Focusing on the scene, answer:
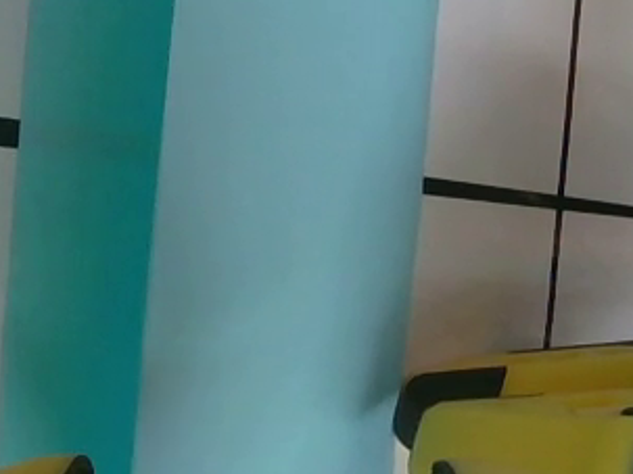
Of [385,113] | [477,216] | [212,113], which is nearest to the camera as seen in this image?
[212,113]

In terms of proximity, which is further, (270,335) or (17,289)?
(270,335)

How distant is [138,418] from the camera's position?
0.133 metres

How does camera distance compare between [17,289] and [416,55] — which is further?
[416,55]

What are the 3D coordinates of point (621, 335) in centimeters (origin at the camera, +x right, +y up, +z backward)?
(9.8, -3.1, -27.6)

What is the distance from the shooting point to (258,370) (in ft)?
0.499

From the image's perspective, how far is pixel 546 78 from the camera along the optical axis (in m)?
0.223

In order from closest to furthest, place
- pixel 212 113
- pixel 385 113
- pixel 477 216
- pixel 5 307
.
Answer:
1. pixel 5 307
2. pixel 212 113
3. pixel 385 113
4. pixel 477 216

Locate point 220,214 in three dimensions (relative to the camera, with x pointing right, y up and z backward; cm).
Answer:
(-1.7, 0.4, -14.2)

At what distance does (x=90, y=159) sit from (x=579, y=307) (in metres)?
0.174

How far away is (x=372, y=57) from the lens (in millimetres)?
168

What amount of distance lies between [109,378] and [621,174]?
19.2 cm

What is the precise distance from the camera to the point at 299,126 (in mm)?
154

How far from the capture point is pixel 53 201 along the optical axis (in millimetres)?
117

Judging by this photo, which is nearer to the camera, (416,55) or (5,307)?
(5,307)

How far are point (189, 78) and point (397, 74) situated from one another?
0.057 meters

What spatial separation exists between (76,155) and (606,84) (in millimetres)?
183

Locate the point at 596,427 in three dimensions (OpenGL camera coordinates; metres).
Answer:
(0.042, -0.029, -0.131)

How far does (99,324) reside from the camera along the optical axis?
125 mm

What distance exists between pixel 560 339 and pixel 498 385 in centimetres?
6.7

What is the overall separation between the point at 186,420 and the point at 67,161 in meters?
0.050

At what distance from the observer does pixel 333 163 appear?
0.531 ft

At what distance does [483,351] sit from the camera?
0.697ft
